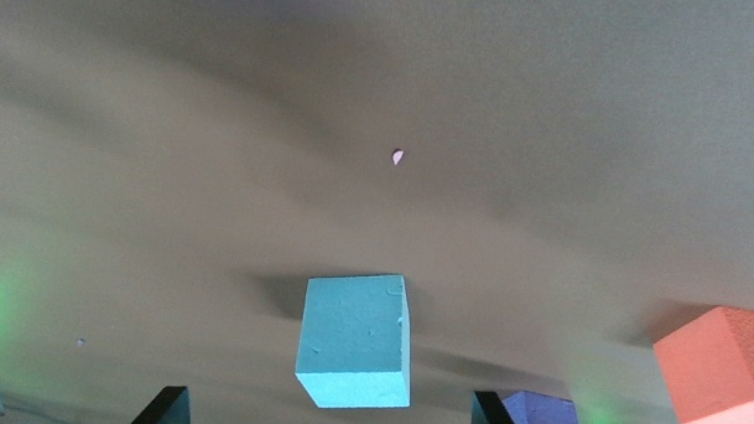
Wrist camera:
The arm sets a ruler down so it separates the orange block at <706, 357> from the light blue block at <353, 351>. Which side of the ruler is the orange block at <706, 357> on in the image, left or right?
right
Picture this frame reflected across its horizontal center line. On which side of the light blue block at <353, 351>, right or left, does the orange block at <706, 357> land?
right
